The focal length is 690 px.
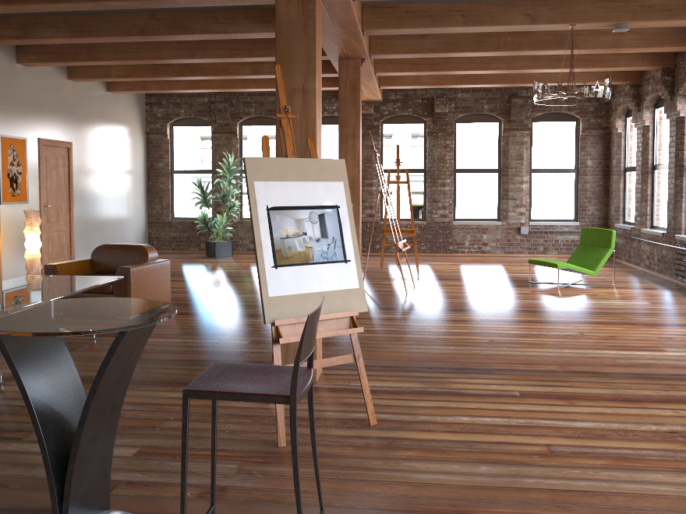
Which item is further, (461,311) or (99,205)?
(99,205)

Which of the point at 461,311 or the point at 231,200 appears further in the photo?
the point at 231,200

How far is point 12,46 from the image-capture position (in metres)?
9.35

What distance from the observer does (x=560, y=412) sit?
435cm

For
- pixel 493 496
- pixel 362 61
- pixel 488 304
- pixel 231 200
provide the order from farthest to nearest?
pixel 231 200
pixel 362 61
pixel 488 304
pixel 493 496

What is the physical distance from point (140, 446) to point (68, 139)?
8.53 m

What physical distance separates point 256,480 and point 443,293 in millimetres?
5974

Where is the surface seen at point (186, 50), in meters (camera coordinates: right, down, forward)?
(-2.12, -2.81, 9.20)

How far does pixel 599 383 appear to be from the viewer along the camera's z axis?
16.3 ft

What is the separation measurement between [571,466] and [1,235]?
324 inches

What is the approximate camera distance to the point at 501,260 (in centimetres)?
1307

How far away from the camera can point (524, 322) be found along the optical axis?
715 cm

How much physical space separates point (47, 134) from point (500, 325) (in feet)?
24.3

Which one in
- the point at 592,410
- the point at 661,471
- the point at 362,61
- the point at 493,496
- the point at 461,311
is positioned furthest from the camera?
the point at 362,61

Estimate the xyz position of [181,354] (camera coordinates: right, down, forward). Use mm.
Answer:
(-1343, 811, 5738)

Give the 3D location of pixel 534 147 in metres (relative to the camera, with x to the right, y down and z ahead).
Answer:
(3.81, -2.18, 13.78)

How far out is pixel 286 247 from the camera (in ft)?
12.9

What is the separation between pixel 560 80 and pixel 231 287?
499 cm

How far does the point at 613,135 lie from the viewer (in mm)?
13158

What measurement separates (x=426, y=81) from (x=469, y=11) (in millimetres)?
4411

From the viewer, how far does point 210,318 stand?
287 inches

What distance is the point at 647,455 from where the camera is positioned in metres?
3.68

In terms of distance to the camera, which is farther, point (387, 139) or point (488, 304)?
point (387, 139)
